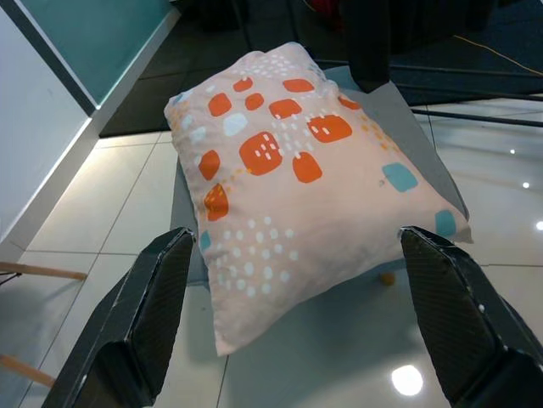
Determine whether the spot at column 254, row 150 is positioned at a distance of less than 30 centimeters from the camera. No
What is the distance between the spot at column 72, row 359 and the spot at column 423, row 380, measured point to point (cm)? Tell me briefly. The distance is about 91.5 centimeters.
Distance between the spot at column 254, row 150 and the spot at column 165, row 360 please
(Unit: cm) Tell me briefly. Approximately 49.6 centimeters.
